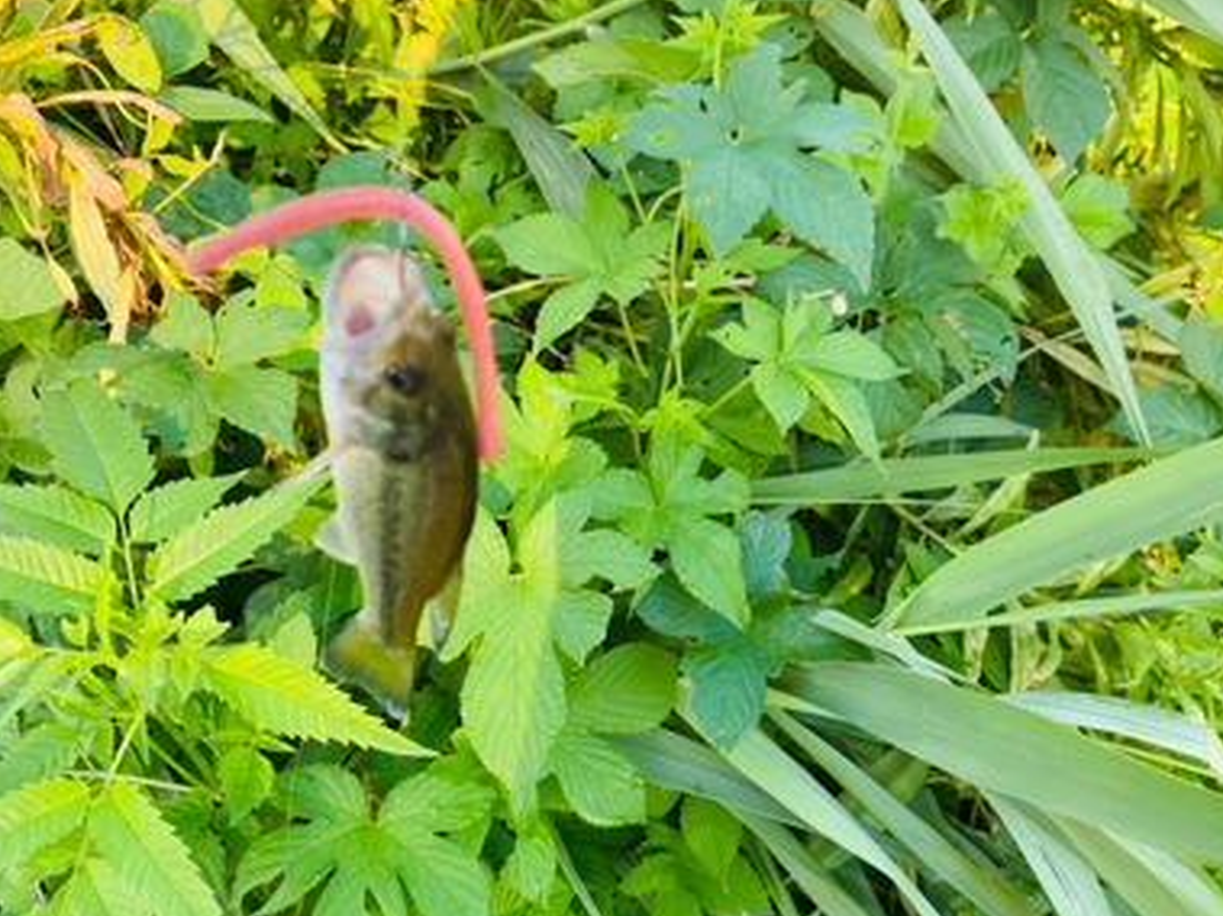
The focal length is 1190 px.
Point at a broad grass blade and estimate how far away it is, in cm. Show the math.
Pixel: (924, 475)
Opposite edges: (753, 495), (1150, 453)
Size in the image = √((1150 − 753)² + (495 − 453)²) = 399 px
True size ≈ 16.3 cm
Depth = focal length × true size ÷ size in the image = 1190 × 16.3 ÷ 399 = 48.6 cm
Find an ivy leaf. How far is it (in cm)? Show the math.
Pixel: (763, 159)
Opposite edges: (650, 95), (872, 227)
Size in the image = √((872 − 650)² + (227 − 95)²) = 258 px
True size ≈ 8.7 cm
Depth = focal length × true size ÷ size in the image = 1190 × 8.7 ÷ 258 = 40.1 cm
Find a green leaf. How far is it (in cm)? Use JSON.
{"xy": [1043, 208], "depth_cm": 45.3}
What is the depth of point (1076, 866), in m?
0.445
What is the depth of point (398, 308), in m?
0.207
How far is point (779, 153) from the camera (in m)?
0.399
